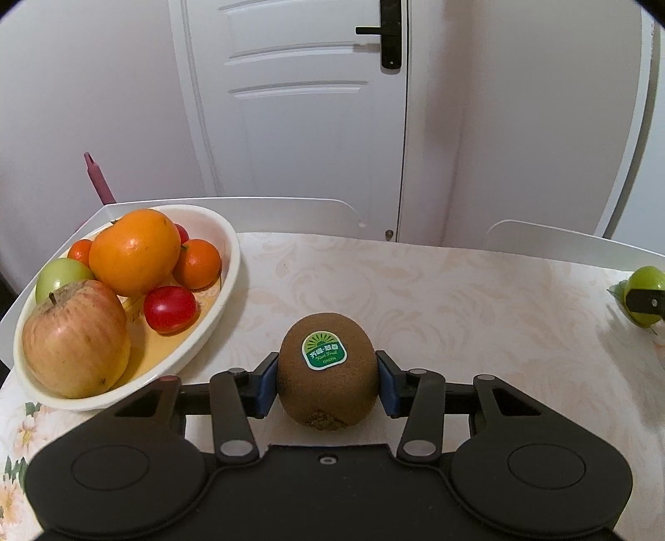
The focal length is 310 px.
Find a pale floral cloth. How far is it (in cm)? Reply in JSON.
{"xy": [457, 300], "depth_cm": 20.4}
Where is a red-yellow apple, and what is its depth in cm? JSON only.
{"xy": [75, 337], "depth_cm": 11.5}
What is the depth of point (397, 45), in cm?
73.4
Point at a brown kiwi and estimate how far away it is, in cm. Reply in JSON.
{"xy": [327, 387], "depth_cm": 12.3}
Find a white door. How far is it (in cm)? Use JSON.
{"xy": [299, 125], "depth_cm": 100.6}
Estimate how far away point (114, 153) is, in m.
0.700
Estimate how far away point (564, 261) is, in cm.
22.1
